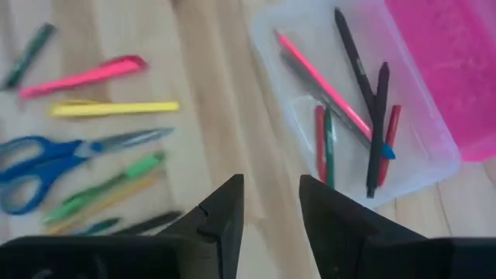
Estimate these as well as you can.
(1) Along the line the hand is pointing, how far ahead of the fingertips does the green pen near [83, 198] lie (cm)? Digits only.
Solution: 12.3
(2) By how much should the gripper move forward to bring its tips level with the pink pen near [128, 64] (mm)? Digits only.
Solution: 189
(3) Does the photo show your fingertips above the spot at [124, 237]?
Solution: yes
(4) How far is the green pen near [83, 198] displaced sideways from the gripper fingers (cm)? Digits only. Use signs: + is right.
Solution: -18.0
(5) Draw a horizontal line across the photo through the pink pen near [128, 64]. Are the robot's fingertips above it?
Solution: no
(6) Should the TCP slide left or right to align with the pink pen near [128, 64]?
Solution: left
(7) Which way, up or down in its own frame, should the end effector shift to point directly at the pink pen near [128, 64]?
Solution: up
